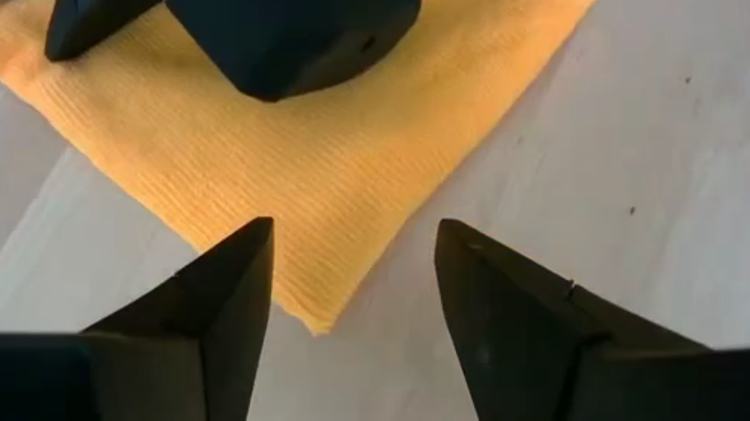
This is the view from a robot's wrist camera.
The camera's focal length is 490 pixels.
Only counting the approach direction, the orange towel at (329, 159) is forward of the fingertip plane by 4.6 cm.
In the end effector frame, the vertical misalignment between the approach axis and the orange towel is 0.3 cm up.
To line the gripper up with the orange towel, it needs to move 0.5 cm to the left.
